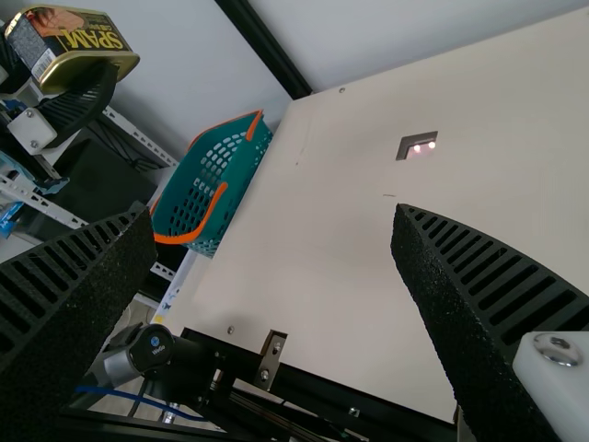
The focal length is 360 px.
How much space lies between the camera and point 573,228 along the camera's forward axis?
383mm

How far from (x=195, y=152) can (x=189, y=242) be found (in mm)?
360

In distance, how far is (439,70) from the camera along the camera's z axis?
2.133 feet

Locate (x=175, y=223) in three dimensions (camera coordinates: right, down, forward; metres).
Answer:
(-0.320, 0.007, 0.964)

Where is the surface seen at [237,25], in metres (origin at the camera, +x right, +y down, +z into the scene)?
(-0.128, -0.436, 0.802)

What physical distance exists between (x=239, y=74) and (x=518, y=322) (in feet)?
3.39

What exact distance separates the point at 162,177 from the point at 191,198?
50.0 cm

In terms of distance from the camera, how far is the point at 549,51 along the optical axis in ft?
1.72

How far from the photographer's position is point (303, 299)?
0.56 m

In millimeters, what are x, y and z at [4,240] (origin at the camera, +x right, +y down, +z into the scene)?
(-948, 66, 1164)

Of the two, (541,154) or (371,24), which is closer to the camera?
(541,154)

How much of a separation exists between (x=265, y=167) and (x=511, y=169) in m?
0.52

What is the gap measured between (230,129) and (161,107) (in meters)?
0.43

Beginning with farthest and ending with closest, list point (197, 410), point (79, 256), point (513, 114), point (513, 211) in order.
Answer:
point (197, 410), point (513, 114), point (513, 211), point (79, 256)

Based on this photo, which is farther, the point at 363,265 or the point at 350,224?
the point at 350,224

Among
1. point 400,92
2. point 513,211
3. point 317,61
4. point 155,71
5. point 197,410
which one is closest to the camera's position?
point 513,211

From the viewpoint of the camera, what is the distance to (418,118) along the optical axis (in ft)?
2.03

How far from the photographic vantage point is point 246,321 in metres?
0.60

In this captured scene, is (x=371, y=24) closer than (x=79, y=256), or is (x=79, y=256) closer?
(x=79, y=256)

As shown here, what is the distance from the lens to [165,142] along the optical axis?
1.51 metres

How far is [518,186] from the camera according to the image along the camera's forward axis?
445mm

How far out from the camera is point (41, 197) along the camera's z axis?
109.0 centimetres

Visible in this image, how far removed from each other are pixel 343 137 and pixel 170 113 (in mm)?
827
